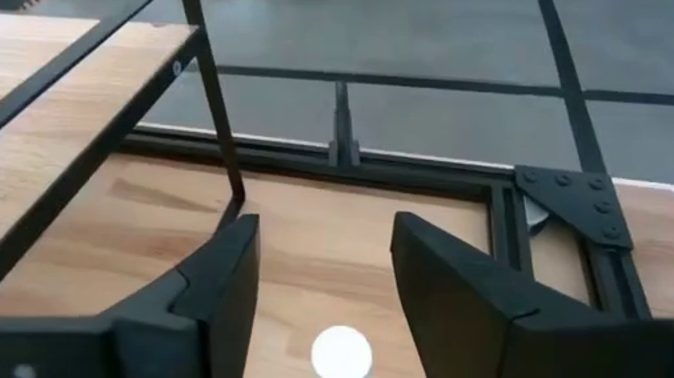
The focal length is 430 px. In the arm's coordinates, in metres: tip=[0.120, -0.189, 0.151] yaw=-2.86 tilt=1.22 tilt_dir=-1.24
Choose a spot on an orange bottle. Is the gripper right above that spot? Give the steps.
Orange bottle: at (340, 360)
Spot straight below the gripper: (332, 265)
Error right in the picture ≈ -0.001 m
Error up in the picture ≈ 0.013 m (measured in the arm's xy plane; from this camera angle, the point appears below the landing spot)
Picture right, in the arm's axes = (cos(yaw), sin(yaw)) = (cos(-2.86), sin(-2.86)) = (-0.961, -0.278)
Picture up, in the arm's axes = (-sin(yaw), cos(yaw)) = (0.278, -0.961)
Move = error right × picture right + error up × picture up = -0.001 × (-0.961, -0.278) + 0.013 × (0.278, -0.961) = (0.005, -0.012) m
Target = tip + move = (0.120, -0.189) + (0.005, -0.012) = (0.125, -0.201) m
Distance to move = √(0.005² + (-0.012)²) = 0.013 m
Lined up (within 0.02 m)? 0.013 < 0.02, so yes
